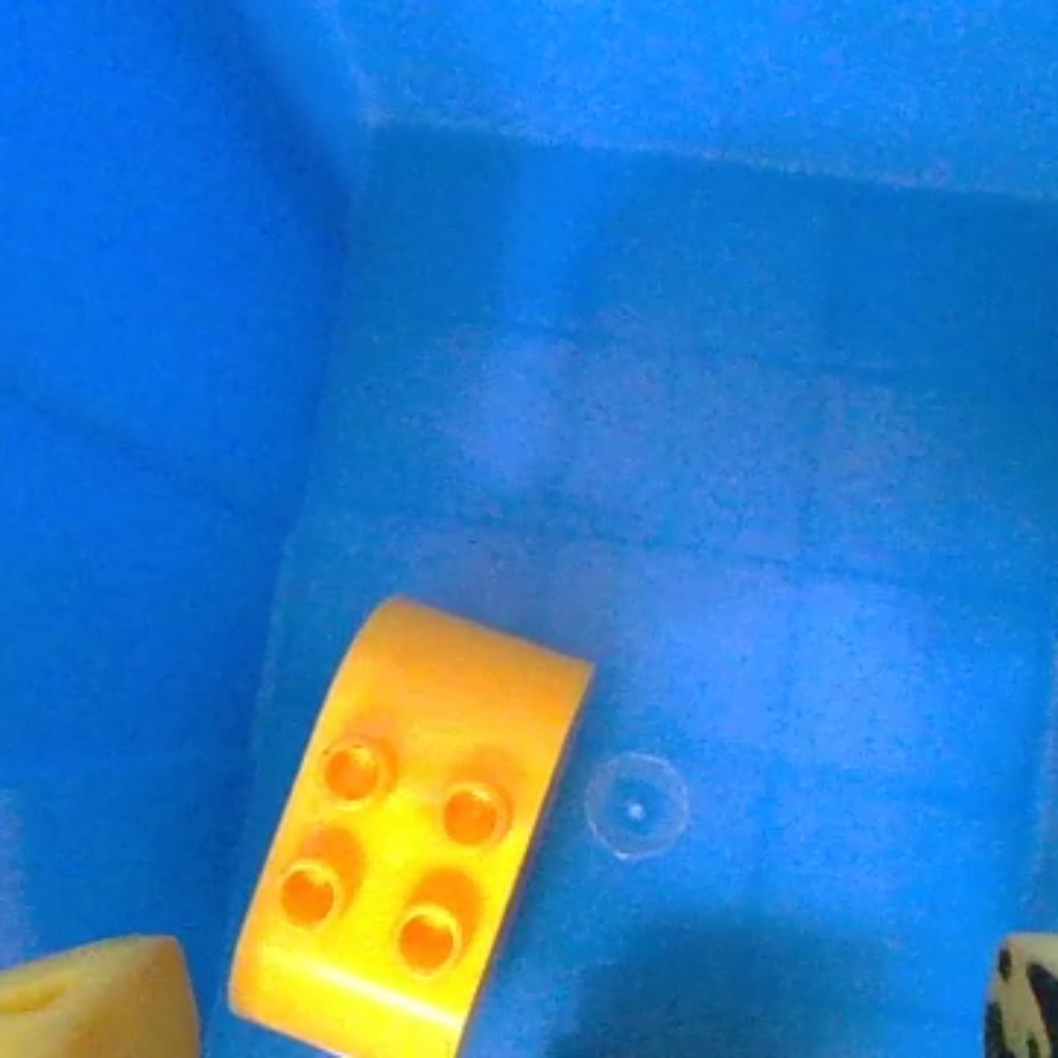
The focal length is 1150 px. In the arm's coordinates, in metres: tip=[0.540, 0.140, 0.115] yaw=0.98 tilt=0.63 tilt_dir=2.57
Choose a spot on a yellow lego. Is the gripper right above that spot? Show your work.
Yellow lego: pixel (381, 910)
Where the gripper would land: (596, 884)
Error right in the image ≈ -0.027 m
Error up in the image ≈ 0.001 m
Image right, in the arm's axes = (cos(yaw), sin(yaw)) = (cos(0.98), sin(0.98)) = (0.557, 0.830)
Image up, in the arm's axes = (-sin(yaw), cos(yaw)) = (-0.830, 0.557)
Move = error right · image right + error up · image up = -0.027 · (0.557, 0.830) + 0.001 · (-0.830, 0.557) = (-0.016, -0.022) m
Goal = tip + move = (0.540, 0.140) + (-0.016, -0.022) = (0.524, 0.118) m
Distance to move = √((-0.016)² + (-0.022)²) = 0.027 m
Lined up (within 0.02 m)? 0.027 ≥ 0.02, so no
